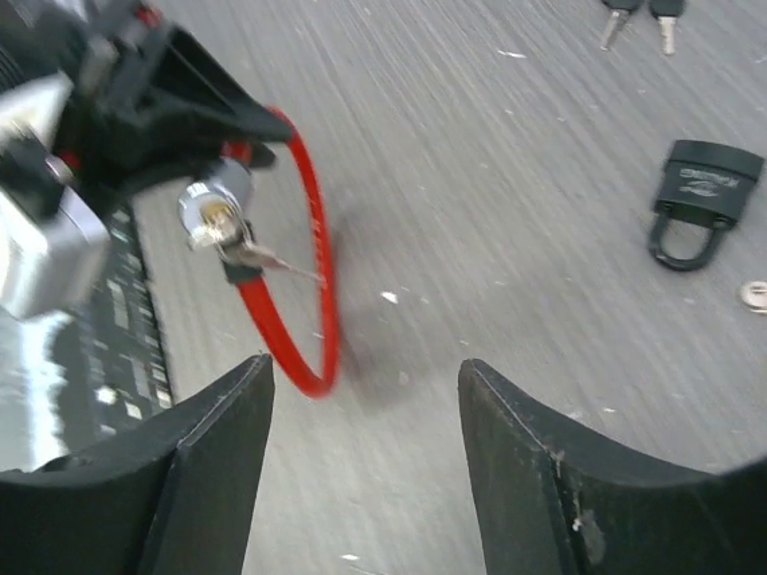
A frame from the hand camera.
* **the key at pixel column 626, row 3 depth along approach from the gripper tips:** 384 millimeters
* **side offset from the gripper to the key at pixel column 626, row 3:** 211 millimeters right
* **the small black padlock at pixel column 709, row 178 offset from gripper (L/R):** 223 millimeters right
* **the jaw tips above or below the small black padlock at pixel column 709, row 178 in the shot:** below
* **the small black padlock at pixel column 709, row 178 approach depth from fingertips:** 202 millimeters
